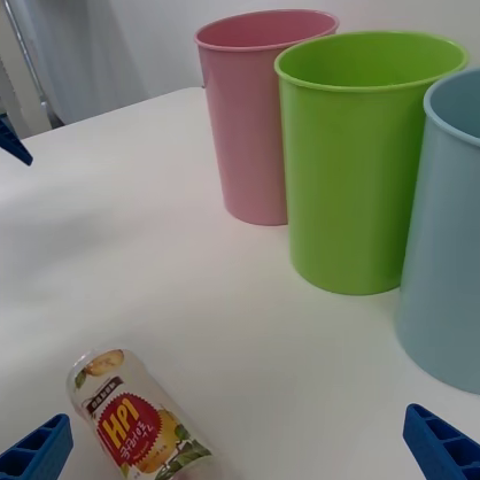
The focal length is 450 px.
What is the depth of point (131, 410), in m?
0.340
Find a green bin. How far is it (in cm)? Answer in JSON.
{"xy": [357, 157], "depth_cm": 39.4}
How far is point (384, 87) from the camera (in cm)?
35.2
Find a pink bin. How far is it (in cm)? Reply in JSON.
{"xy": [253, 115], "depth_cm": 51.9}
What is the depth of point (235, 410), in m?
0.405
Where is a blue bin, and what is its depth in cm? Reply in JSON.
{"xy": [471, 241], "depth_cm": 30.7}
